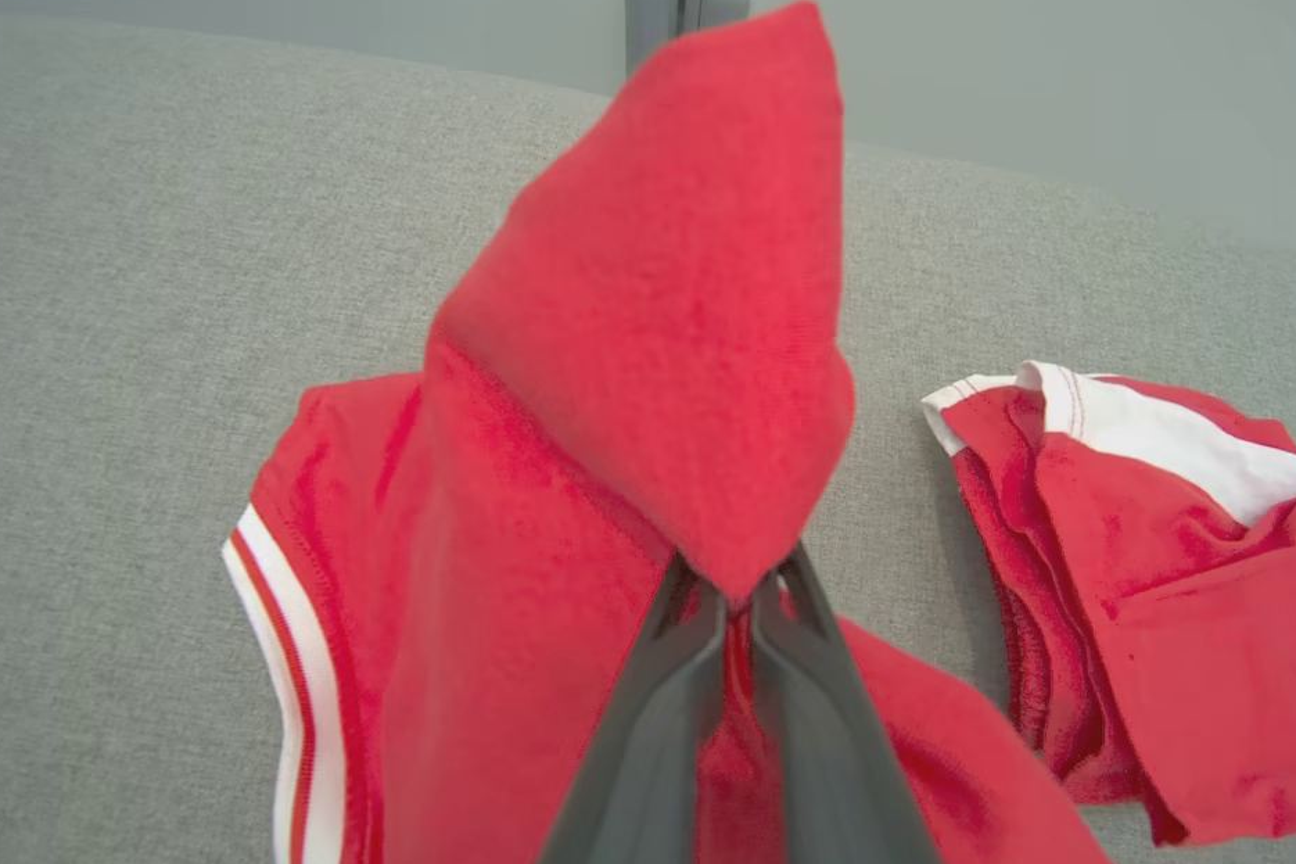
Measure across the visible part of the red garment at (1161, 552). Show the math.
Physical span ≈ 14.7 cm
Endpoints: (1113, 378), (1241, 834)
Span in pixels = √((1241 - 1113)² + (834 - 378)²) = 474 px
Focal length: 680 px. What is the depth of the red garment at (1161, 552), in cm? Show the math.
Depth = focal length · physical span / span in pixels = 680 · 14.7 / 474 = 21.1 cm
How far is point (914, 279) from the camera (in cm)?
30.9
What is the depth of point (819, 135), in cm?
9.7
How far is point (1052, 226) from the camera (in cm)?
34.1
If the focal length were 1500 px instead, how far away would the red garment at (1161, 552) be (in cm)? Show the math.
Depth = focal length · physical span / span in pixels = 1500 · 14.7 / 474 = 46.5 cm
